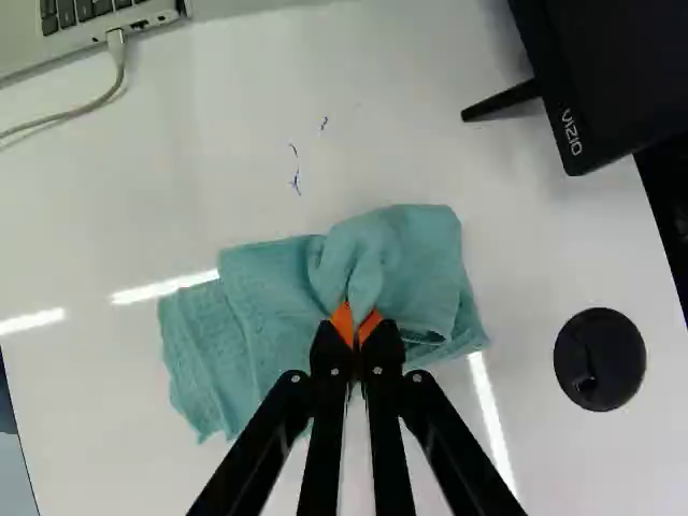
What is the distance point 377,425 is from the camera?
4.00 inches

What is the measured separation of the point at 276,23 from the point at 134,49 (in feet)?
0.44

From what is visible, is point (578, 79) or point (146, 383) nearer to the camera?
point (578, 79)

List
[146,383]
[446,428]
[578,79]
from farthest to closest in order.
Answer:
[146,383] > [578,79] > [446,428]

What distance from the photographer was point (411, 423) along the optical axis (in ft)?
0.41

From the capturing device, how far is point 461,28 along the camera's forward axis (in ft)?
0.79

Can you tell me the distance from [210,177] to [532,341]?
313mm

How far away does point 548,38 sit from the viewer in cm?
17.6

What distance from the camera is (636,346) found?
0.22 metres

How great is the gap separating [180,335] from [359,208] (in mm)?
176

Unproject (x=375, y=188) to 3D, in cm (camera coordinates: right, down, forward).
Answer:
(1.9, -7.0, 22.6)

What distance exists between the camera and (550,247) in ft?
0.75

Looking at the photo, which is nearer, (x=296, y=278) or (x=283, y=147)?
(x=296, y=278)

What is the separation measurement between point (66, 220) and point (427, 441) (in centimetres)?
32.0

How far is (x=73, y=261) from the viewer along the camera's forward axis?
0.21 metres

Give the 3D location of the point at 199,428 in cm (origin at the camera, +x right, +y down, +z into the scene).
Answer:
(-11.8, 12.3, 19.4)

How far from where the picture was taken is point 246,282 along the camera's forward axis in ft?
0.64

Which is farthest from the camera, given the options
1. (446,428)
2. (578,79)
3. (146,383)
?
(146,383)

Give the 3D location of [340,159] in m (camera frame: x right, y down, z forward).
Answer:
(-0.012, -0.096, 0.227)

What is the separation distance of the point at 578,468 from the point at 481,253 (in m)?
0.20

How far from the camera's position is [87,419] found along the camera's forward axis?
20.2 cm

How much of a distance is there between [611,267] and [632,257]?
2.5cm
